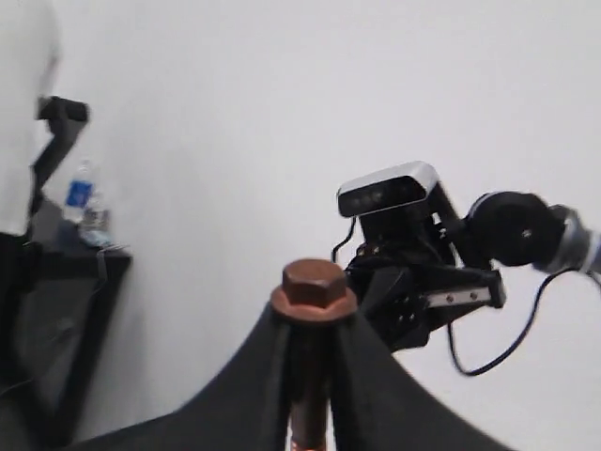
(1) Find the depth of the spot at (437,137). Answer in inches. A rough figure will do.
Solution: 27 inches
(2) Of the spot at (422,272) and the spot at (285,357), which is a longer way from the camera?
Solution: the spot at (422,272)
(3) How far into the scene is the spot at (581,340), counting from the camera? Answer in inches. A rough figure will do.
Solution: 23 inches
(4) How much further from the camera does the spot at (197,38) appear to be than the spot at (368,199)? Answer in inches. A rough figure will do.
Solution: 19 inches
